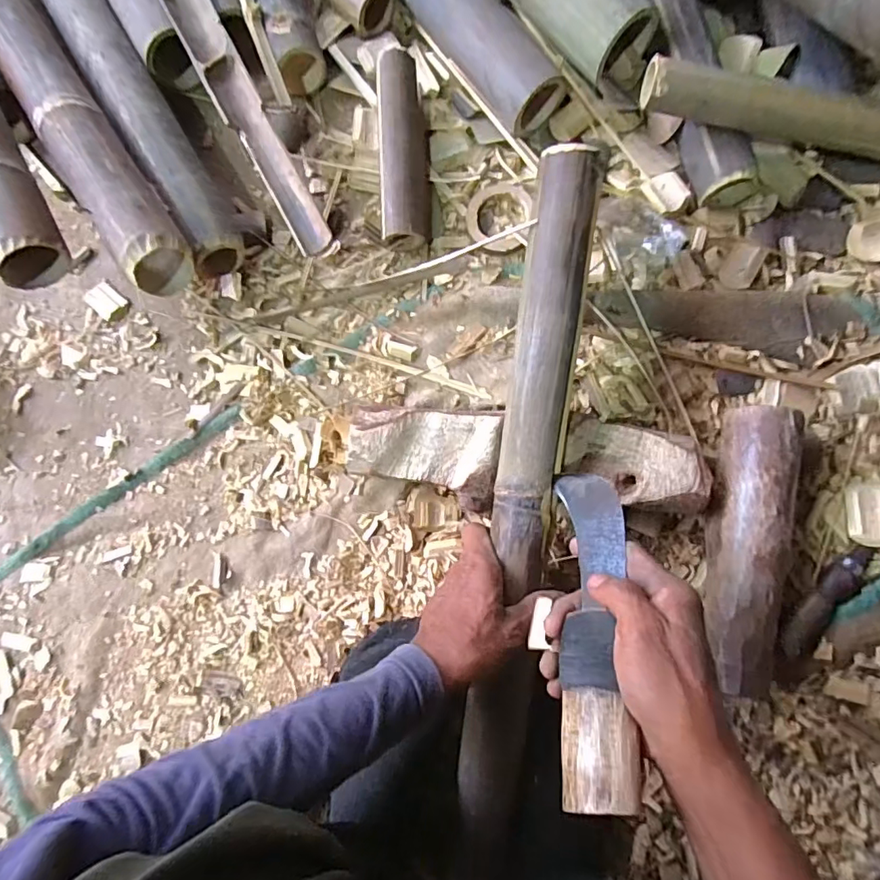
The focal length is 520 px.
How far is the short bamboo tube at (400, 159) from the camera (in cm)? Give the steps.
Opposite edges: (400, 46), (408, 247)
Physical size parallel to the image plane ≈ 21.4 cm
Size in the image = √((408 - 400)² + (247 - 46)²) = 201 px
Distance from the camera = focal length · physical size / size in the image = 520 · 21.4 / 201 = 55.4 cm
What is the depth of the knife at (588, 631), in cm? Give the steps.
Opposite edges: (594, 474), (603, 815)
Physical size parallel to the image plane ≈ 23.4 cm
Size in the image = √((603 - 594)² + (815 - 474)²) = 341 px
Distance from the camera = focal length · physical size / size in the image = 520 · 23.4 / 341 = 35.7 cm
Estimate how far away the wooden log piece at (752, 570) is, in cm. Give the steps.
Opposite edges: (763, 405), (732, 698)
Physical size parallel to the image plane ≈ 26.7 cm
Size in the image = √((763 - 732)² + (698 - 405)²) = 295 px
Distance from the camera = focal length · physical size / size in the image = 520 · 26.7 / 295 = 47.1 cm
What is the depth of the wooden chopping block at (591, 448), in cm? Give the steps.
Opposite edges: (346, 453), (711, 474)
Physical size parallel to the image plane ≈ 34.6 cm
Size in the image = √((711 - 346)² + (474 - 453)²) = 366 px
Distance from the camera = focal length · physical size / size in the image = 520 · 34.6 / 366 = 49.2 cm
